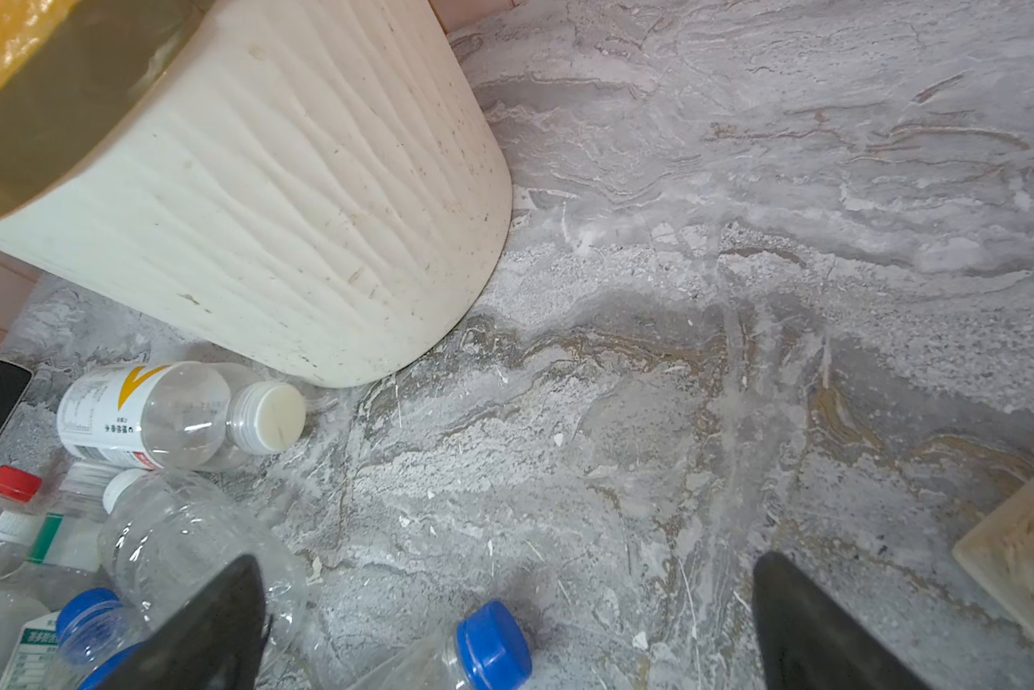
If a gripper can open just wide enough to grasp the blue cap at (492, 642), can it open wide enough to grasp the white-capped bottle at (180, 415)?
no

If the white-capped bottle at (180, 415) were shoved straight away from the blue cap at (492, 642), which way would it slide in the camera's view, right or left?
left

Approaching the blue cap at (492, 642) to sweep it over to the white-capped bottle at (180, 415): come at it from the left or right, in camera terms?
right

If your backpack had only a little room left, which would be harder to squeeze in: the blue cap at (492, 642) or the white-capped bottle at (180, 415)?
the white-capped bottle

